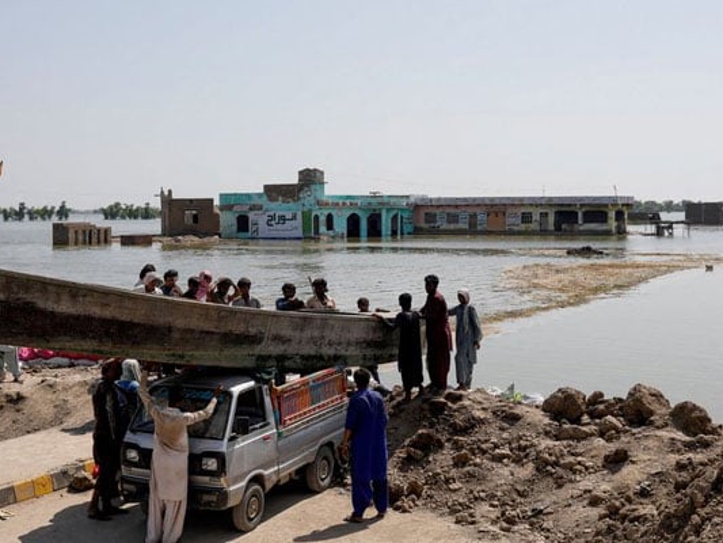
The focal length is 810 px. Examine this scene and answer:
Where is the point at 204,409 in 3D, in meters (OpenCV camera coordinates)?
(-1.36, 1.19, 6.93)

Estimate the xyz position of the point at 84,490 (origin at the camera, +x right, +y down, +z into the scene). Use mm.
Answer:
(-2877, 2278, 8312)

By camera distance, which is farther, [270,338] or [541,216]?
[541,216]

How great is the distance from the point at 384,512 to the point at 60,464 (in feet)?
11.9

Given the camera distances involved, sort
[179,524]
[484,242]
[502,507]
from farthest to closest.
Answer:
1. [484,242]
2. [502,507]
3. [179,524]

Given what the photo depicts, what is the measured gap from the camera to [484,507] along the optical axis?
791cm

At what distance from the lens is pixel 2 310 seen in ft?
23.0

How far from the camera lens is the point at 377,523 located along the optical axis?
755 cm

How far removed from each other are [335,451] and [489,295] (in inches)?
884

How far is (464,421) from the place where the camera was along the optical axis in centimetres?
917

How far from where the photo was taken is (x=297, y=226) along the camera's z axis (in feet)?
242

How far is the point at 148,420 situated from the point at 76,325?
110 centimetres

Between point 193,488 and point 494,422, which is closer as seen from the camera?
point 193,488

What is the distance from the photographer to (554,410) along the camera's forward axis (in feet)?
30.6

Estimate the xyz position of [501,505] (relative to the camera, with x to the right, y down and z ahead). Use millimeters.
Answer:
(1355, 2272, 7899)

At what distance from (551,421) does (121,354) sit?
15.6 ft

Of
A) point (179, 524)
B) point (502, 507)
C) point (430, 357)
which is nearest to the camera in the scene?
point (179, 524)

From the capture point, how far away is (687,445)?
26.7 feet

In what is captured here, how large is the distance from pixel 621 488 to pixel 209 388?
391 centimetres

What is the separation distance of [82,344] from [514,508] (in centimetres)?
439

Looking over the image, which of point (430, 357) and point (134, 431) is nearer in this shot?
point (134, 431)

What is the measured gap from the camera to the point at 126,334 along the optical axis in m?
7.60

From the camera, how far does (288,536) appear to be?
7115 mm
